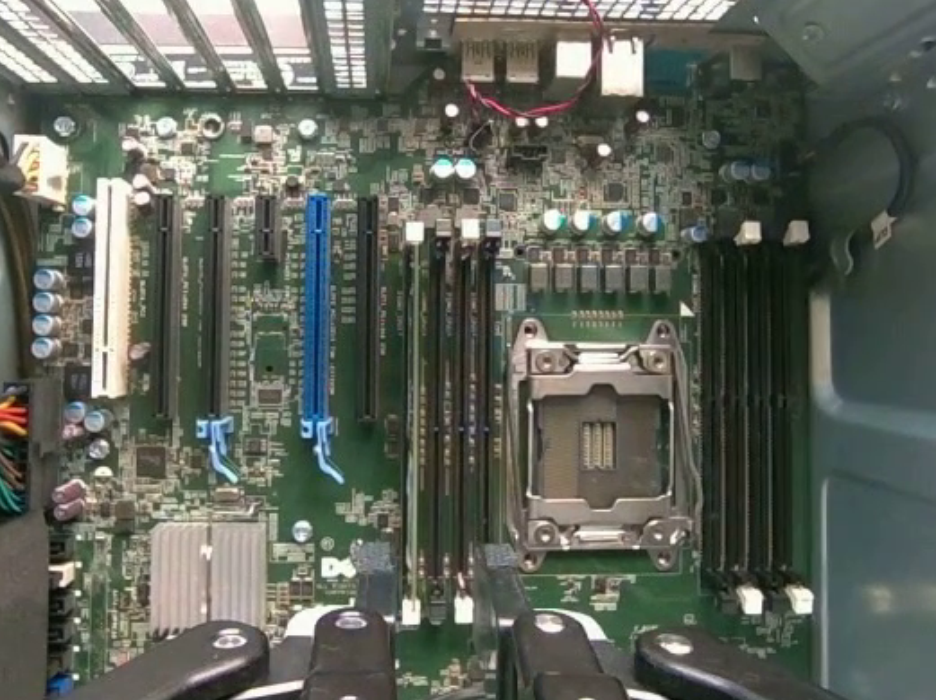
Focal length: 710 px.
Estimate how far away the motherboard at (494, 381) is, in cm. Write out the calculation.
Actual size ≈ 30.4 cm
Edges: (67, 399), (794, 369)
Size in the image = √((794 − 67)² + (399 − 369)²) = 728 px
Distance = focal length × actual size ÷ size in the image = 710 × 30.4 ÷ 728 = 29.6 cm
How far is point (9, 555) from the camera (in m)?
0.238
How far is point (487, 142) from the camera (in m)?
0.294
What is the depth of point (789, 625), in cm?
29.8
